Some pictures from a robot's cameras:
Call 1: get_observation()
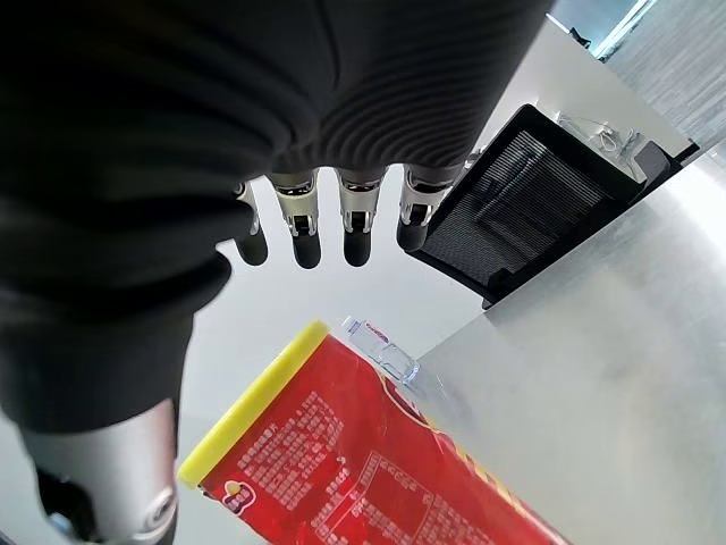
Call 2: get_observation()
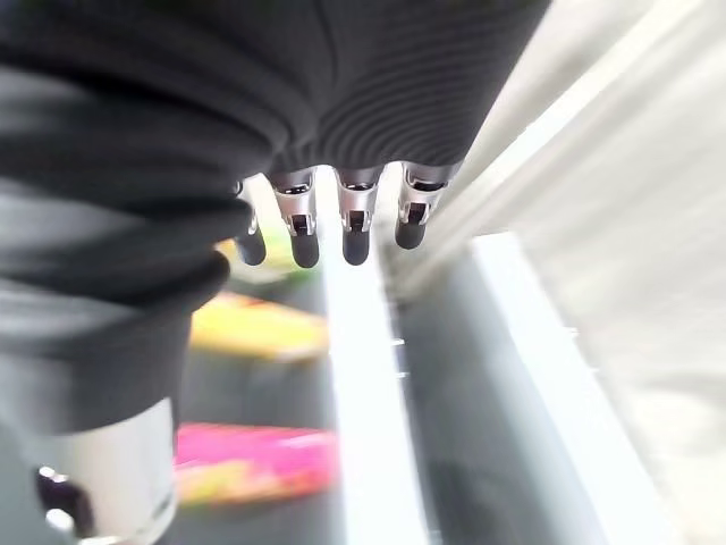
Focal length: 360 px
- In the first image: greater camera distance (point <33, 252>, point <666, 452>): point <666, 452>
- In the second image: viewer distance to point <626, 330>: 708 millimeters
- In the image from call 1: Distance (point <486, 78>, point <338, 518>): 136 millimeters
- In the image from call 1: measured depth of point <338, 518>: 126 millimeters
